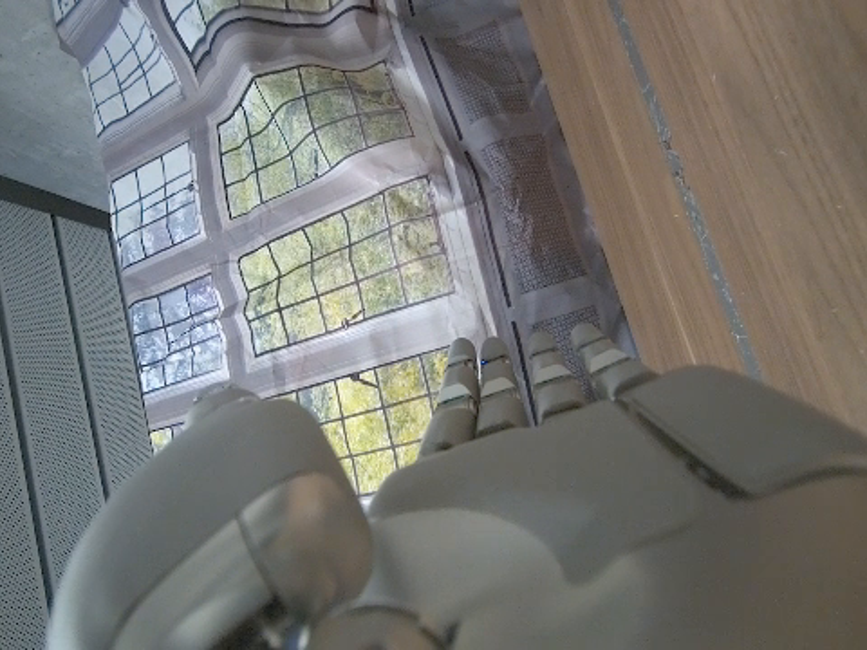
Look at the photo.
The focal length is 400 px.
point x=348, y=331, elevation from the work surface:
0.382 m
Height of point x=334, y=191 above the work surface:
0.344 m
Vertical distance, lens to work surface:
0.167 m
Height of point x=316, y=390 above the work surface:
0.458 m
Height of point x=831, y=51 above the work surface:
0.000 m
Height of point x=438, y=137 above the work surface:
0.175 m
